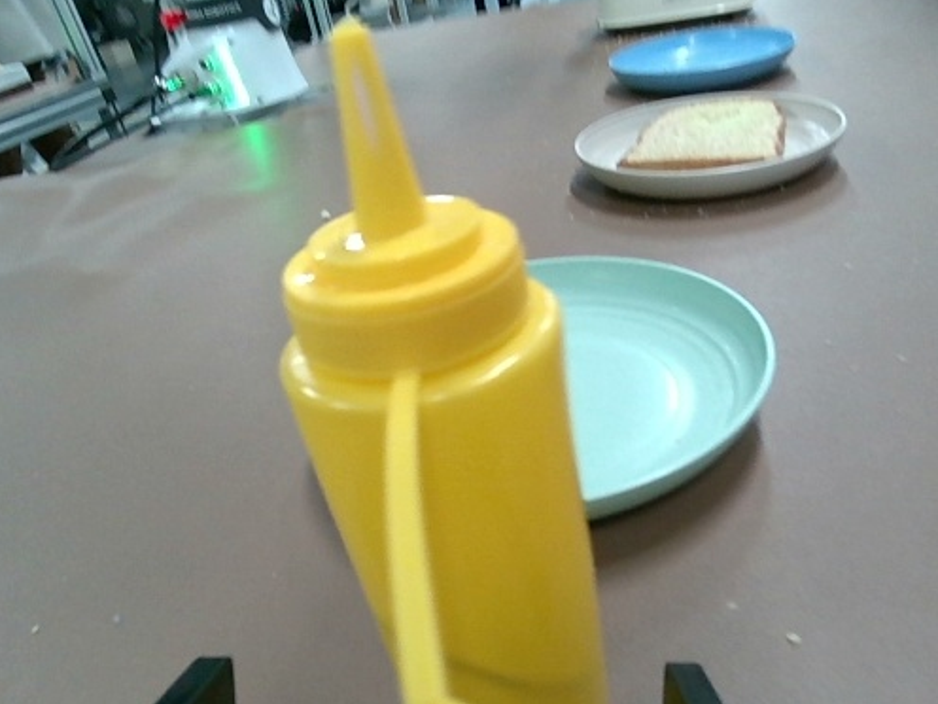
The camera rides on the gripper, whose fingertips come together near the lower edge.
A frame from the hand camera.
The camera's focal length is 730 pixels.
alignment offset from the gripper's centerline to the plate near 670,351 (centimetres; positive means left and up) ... [-9.1, 6.7]
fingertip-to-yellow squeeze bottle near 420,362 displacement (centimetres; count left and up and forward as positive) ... [0.1, 7.3, -5.5]
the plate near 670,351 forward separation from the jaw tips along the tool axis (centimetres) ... 18.8
